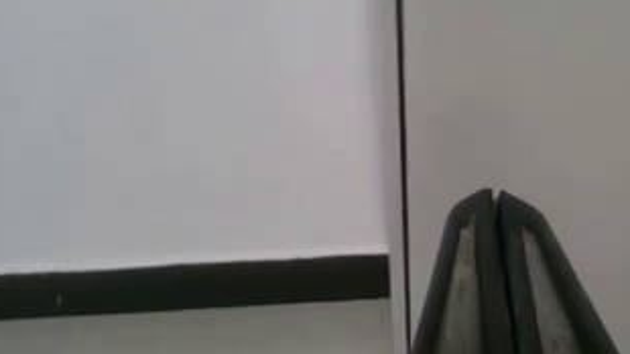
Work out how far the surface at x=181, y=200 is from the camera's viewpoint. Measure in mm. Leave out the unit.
851

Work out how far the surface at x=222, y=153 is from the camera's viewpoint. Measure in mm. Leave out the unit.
808

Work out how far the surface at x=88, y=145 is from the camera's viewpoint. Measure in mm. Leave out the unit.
811

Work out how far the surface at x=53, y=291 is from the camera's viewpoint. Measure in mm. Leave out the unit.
931

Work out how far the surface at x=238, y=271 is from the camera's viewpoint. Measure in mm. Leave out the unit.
899

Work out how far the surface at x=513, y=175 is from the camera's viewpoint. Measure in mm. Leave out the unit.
423

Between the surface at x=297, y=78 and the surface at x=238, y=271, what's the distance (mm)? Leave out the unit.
290

